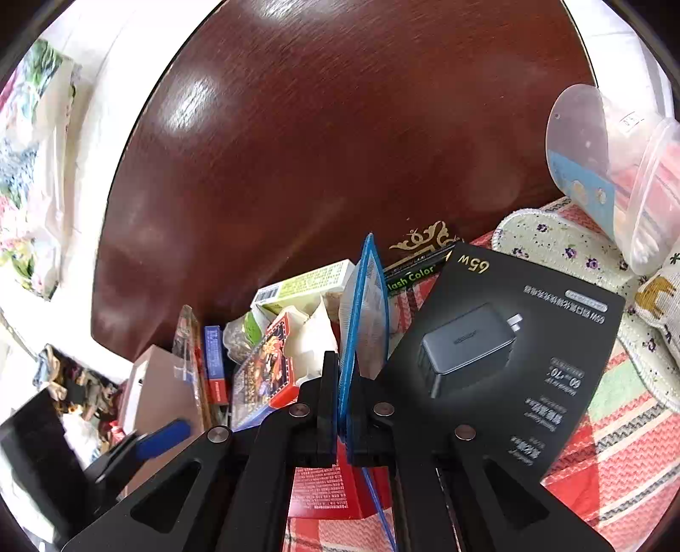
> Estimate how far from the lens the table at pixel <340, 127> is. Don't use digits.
Thirteen centimetres.
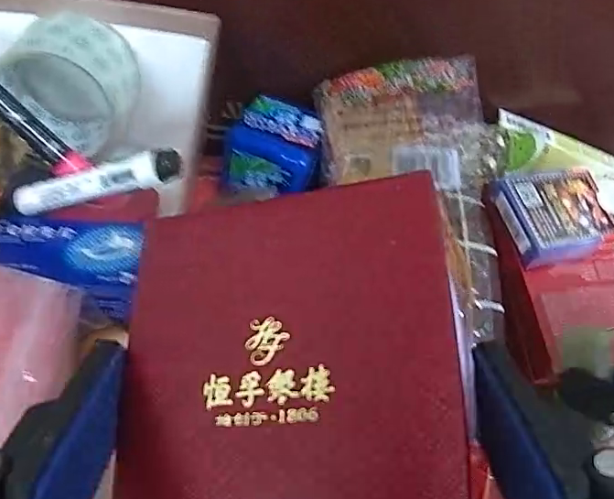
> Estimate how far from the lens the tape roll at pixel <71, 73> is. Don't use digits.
Twenty-seven centimetres.
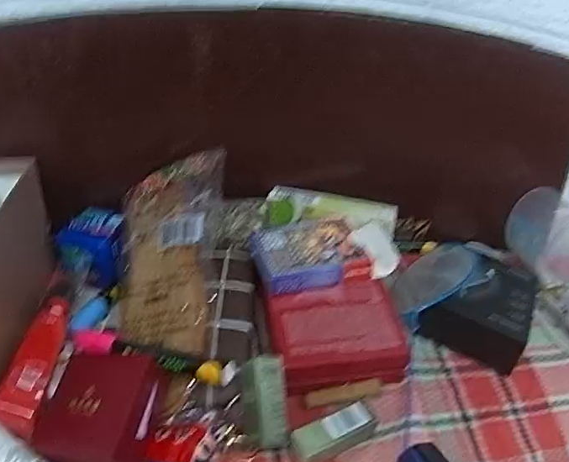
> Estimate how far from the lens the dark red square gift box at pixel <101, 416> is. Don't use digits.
Twenty-nine centimetres.
